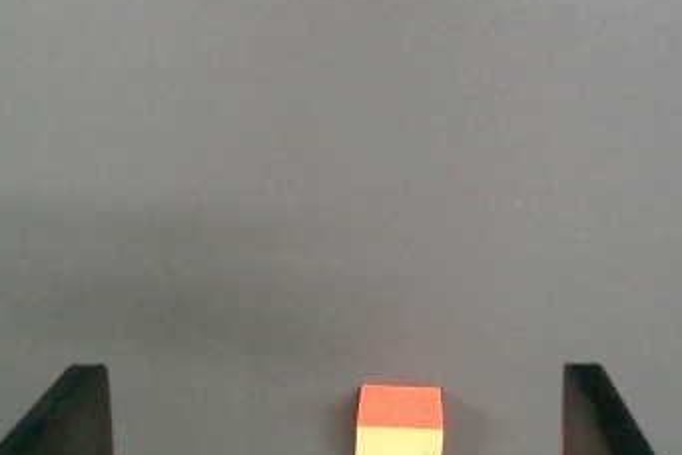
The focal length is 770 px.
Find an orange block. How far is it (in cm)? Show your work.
Position in the image: (399, 416)
Opposite edges: (358, 446), (441, 450)
Size in pixels = √((441 - 358)² + (450 - 446)²) = 83 px
True size ≈ 5.8 cm
Depth = focal length × true size / size in pixels = 770 × 5.8 / 83 = 53.8 cm
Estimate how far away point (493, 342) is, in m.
0.582
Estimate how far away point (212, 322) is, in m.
0.590
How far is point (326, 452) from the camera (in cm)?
60.1
